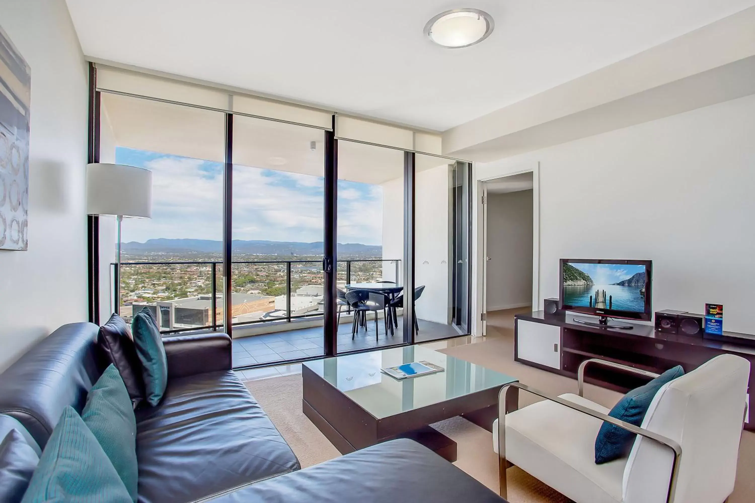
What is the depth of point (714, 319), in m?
2.820
